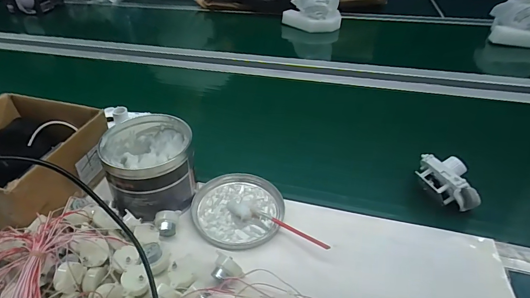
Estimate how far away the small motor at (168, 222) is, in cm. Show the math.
Edges: (167, 210), (167, 237)
Physical size ≈ 3.7 cm
Size in the image = 237 - 210 = 27 px
Focal length ≈ 340 px
Distance from the camera = focal length × physical size / size in the image = 340 × 3.7 / 27 = 46.6 cm
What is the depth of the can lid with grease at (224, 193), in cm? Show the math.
Edges: (190, 211), (284, 211)
Physical size ≈ 13.7 cm
Size in the image = 284 - 190 = 94 px
Distance from the camera = focal length × physical size / size in the image = 340 × 13.7 / 94 = 49.6 cm
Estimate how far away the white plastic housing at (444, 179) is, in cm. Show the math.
Edges: (430, 153), (465, 211)
Physical size ≈ 9.4 cm
Size in the image = √((465 - 430)² + (211 - 153)²) = 68 px
Distance from the camera = focal length × physical size / size in the image = 340 × 9.4 / 68 = 47.0 cm
